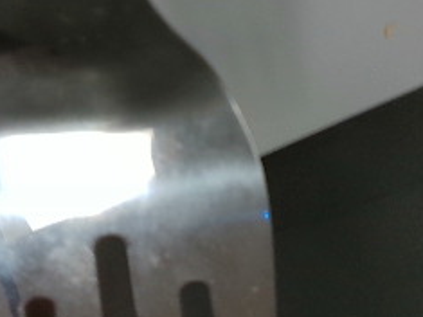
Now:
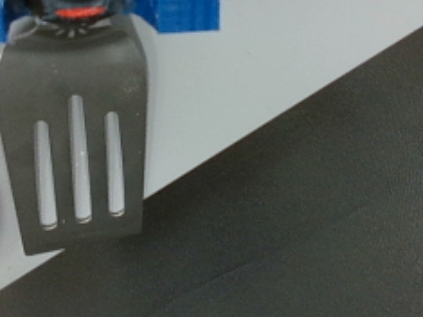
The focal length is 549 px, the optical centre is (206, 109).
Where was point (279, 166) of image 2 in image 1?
[320, 152]
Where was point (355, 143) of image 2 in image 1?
[388, 141]
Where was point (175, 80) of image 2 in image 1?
[282, 84]
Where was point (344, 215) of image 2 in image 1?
[373, 199]
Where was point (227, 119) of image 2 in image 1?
[311, 116]
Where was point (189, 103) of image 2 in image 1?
[287, 101]
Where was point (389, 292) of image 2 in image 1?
[404, 265]
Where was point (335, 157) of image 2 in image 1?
[370, 151]
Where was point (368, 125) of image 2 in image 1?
[401, 127]
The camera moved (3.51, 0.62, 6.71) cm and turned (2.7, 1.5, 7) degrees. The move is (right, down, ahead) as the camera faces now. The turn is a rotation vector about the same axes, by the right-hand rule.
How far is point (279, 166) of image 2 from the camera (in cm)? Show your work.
Same point in image 1: (320, 152)
Lens distortion: small
With the camera's turn undone = (320, 152) rotated by (-2.7, -1.5, -7) degrees = (312, 164)
Shift in x = 312 - 279 = 33 px
Pixels from centre = 312 - 206 = 106 px
Depth = (focal length * move right - pixels from centre * move ahead) / shift = (549 * 3.51 - 106 * 6.71) / 33 = (1926.99 - 711.26) / 33 = 1215.73 / 33 = 36.8 cm
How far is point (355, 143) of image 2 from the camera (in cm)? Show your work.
Same point in image 1: (388, 141)
Lens distortion: small
With the camera's turn undone = (388, 141) rotated by (-2.7, -1.5, -7) degrees = (377, 145)
Shift in x = 377 - 355 = 22 px
Pixels from centre = 377 - 206 = 171 px
Depth = (focal length * move right - pixels from centre * move ahead) / shift = (549 * 3.51 - 171 * 6.71) / 22 = (1926.99 - 1147.41) / 22 = 779.58 / 22 = 35.4 cm
